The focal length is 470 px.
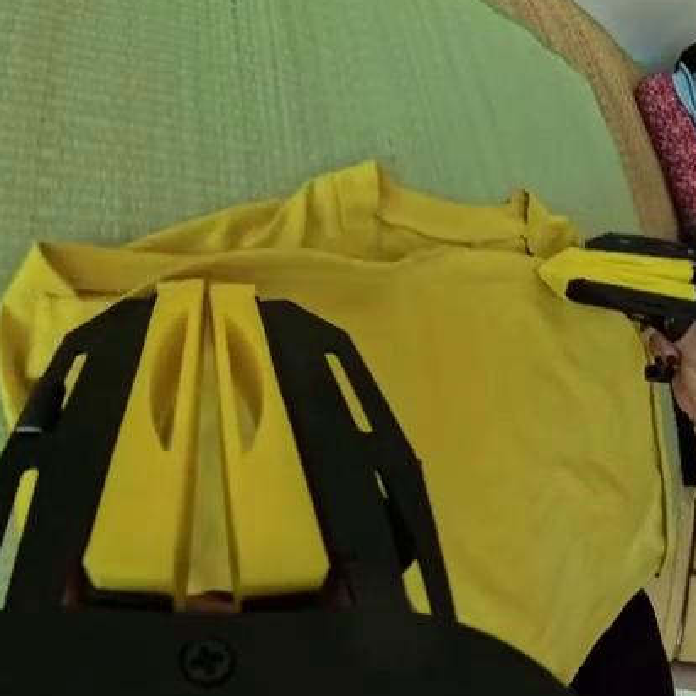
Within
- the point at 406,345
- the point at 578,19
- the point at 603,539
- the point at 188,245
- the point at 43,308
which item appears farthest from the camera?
the point at 578,19

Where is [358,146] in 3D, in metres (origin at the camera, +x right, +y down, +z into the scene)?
(0.012, -0.138, 0.314)

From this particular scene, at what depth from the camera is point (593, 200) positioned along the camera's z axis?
597mm

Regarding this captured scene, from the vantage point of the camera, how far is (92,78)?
20.1cm

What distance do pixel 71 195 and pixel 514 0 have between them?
75.4 cm

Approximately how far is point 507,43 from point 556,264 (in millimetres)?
336

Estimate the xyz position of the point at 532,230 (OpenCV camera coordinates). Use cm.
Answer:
(17.6, -10.3, 42.8)

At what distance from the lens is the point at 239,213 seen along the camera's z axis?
23.9 cm

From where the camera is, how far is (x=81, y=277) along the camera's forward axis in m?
0.174

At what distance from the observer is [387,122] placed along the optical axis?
338mm

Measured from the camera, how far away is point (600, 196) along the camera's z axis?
62.1 centimetres

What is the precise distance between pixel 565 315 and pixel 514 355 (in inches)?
4.25

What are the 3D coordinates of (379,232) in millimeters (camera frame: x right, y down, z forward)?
(22, -73, 301)

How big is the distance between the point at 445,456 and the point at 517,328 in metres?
0.133

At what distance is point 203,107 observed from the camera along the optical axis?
24.2cm

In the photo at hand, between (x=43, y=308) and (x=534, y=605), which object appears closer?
(x=43, y=308)

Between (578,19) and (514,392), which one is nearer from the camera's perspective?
(514,392)

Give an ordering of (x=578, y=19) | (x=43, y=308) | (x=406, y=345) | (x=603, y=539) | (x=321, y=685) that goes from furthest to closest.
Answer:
(x=578, y=19) → (x=603, y=539) → (x=406, y=345) → (x=43, y=308) → (x=321, y=685)

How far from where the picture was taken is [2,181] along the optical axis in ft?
0.555

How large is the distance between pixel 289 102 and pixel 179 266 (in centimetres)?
14.9

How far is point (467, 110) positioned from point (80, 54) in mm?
345

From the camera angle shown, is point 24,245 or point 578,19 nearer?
point 24,245

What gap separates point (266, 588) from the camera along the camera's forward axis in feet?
0.213
